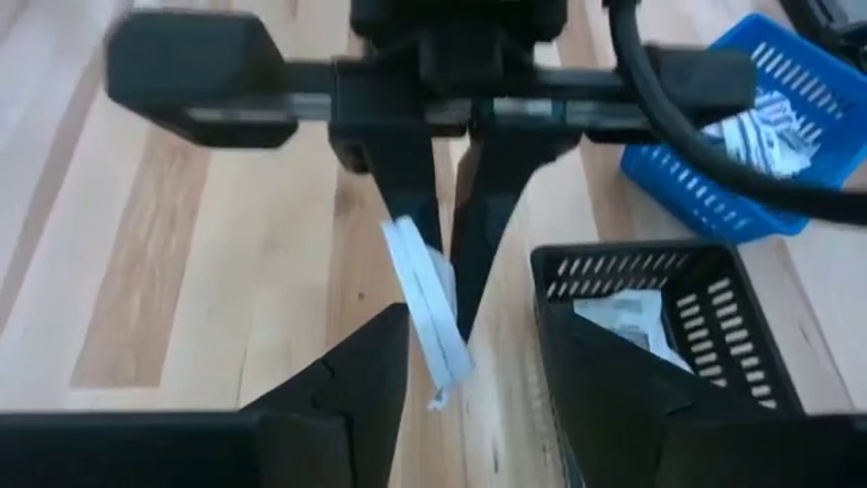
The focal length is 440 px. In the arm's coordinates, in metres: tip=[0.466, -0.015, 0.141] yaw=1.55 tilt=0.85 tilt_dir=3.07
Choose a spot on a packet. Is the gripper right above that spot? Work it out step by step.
Packet: at (427, 305)
Going straight down, the gripper lands at: (436, 406)
Gap right in the image ~ -0.011 m
Gap up in the image ~ 0.010 m
Image right, in the arm's axes = (cos(yaw), sin(yaw)) = (cos(1.55), sin(1.55)) = (0.021, 1.000)
Image up, in the arm's axes = (-sin(yaw), cos(yaw)) = (-1.000, 0.021)
Move = gap right * image right + gap up * image up = -0.011 * (0.021, 1.000) + 0.010 * (-1.000, 0.021) = (-0.010, -0.011) m
New position = tip + move = (0.466, -0.015) + (-0.010, -0.011) = (0.456, -0.026) m
Length of the move = sqrt((-0.010)**2 + (-0.011)**2) = 0.015 m
Lined up (within 0.02 m)? 0.015 < 0.02, so yes
